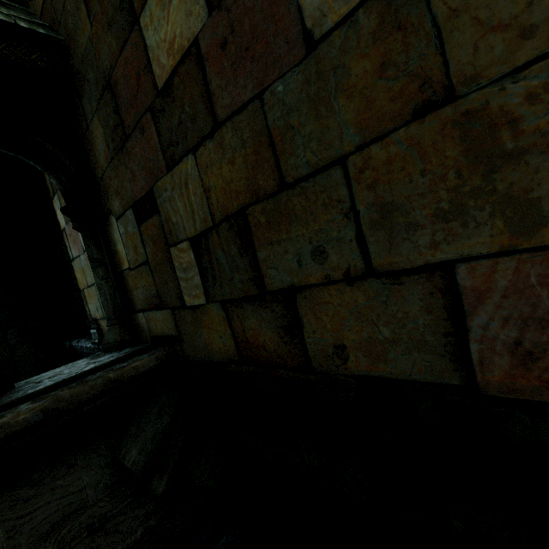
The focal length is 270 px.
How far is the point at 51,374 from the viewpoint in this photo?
6.65 feet

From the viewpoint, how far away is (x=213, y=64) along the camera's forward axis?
3.76 feet

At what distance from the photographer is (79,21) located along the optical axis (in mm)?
1860

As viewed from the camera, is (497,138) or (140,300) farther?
(140,300)

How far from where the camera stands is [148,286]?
2.04m

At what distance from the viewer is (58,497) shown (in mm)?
1562

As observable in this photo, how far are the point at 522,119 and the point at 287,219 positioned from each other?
69 centimetres

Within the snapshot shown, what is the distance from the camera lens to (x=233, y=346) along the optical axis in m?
1.49

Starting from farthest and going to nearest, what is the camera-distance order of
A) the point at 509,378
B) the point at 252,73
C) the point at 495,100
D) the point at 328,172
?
the point at 252,73 > the point at 328,172 > the point at 509,378 > the point at 495,100

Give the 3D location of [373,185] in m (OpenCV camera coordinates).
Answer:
(0.30, -0.27, 0.83)

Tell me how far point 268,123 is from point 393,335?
0.88 metres

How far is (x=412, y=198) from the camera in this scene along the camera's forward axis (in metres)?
0.77

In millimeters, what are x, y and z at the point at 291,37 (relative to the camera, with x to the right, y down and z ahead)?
(55, -776, 898)

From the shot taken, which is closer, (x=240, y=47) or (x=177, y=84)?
(x=240, y=47)

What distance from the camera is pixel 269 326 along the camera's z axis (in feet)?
4.15

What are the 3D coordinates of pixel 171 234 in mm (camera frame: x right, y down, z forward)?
(-627, -242, 1666)

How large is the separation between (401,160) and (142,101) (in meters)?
1.51

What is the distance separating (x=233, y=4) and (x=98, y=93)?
142 centimetres

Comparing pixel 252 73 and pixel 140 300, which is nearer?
pixel 252 73

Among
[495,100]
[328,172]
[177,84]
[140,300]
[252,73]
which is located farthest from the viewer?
[140,300]

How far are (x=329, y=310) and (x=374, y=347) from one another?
198 millimetres

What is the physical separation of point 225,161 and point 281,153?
327 mm

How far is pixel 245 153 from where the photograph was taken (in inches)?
44.6
